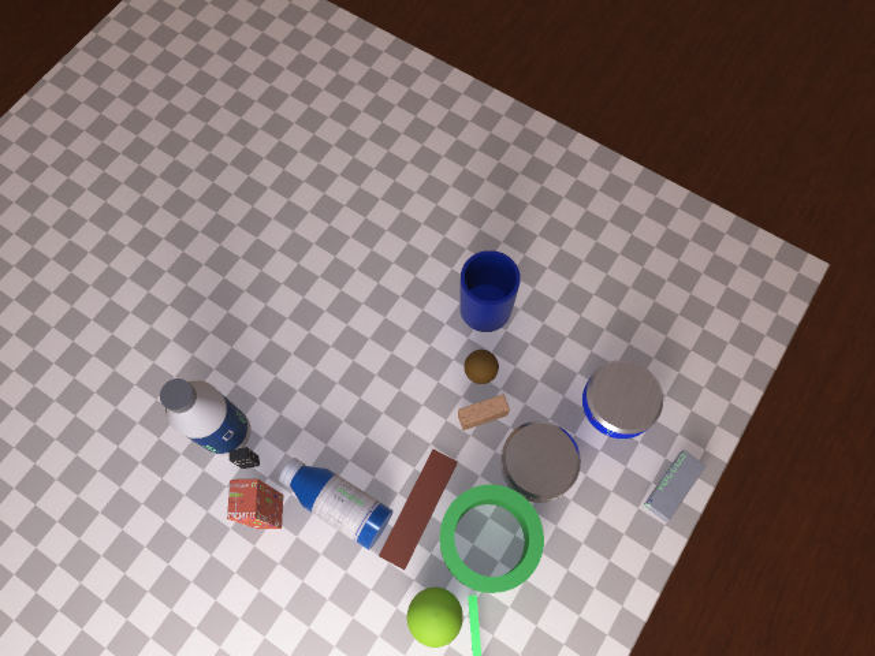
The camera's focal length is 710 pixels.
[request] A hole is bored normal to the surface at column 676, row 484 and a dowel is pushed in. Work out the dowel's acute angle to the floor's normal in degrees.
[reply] 0 deg.
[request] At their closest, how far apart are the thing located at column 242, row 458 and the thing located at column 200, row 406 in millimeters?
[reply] 9 mm.
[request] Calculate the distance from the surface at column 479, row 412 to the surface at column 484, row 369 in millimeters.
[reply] 48 mm.
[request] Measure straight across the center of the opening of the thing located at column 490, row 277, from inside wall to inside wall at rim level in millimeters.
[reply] 57 mm.
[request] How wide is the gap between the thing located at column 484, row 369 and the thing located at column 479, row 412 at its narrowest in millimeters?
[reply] 21 mm.
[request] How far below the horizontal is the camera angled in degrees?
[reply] 70 deg.
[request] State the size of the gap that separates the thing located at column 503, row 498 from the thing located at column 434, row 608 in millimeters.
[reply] 14 mm.
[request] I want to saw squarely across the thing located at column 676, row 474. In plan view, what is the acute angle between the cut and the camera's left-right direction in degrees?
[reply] 40 deg.
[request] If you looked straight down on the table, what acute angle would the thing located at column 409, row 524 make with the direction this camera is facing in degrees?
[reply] 28 deg.
